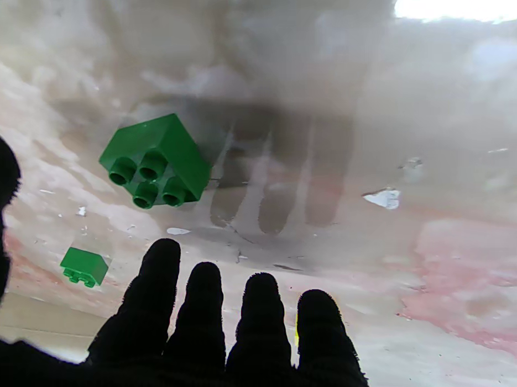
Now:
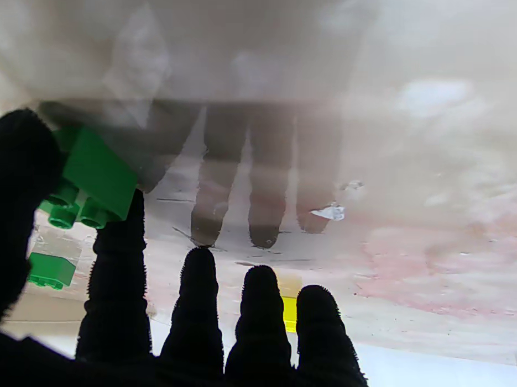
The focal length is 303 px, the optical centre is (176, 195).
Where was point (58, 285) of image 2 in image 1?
[91, 282]
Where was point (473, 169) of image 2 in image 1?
out of view
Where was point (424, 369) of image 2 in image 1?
out of view
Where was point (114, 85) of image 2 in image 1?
[203, 48]
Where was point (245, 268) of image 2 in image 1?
[284, 273]
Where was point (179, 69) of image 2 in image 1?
[266, 30]
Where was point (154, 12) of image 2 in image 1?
out of view
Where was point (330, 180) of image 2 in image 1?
[389, 157]
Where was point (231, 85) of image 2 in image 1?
[310, 47]
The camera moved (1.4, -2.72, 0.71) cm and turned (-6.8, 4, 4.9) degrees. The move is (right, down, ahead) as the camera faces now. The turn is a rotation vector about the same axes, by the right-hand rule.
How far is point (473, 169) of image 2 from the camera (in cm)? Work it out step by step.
Match in image 1: out of view, so can't triangulate
Estimated depth ≈ 8.5 cm
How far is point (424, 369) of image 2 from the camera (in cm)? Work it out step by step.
Match in image 1: out of view, so can't triangulate
Estimated depth ≈ 40.6 cm
